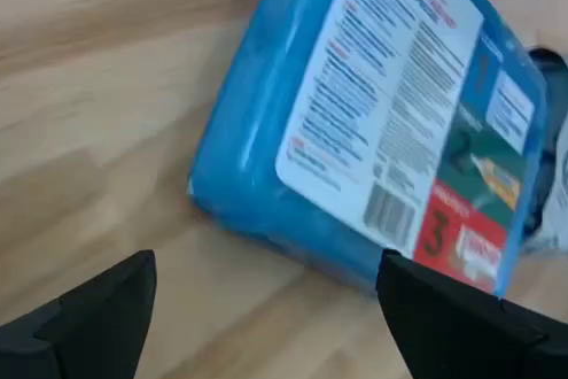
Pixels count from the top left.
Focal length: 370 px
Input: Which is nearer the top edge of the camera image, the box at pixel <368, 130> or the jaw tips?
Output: The box at pixel <368, 130>
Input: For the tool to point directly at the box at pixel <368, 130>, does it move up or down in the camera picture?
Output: Up
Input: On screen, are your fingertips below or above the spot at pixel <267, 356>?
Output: Above
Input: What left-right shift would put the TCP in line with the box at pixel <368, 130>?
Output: Right 4.0 cm
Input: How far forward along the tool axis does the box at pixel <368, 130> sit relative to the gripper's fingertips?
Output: 4.2 cm
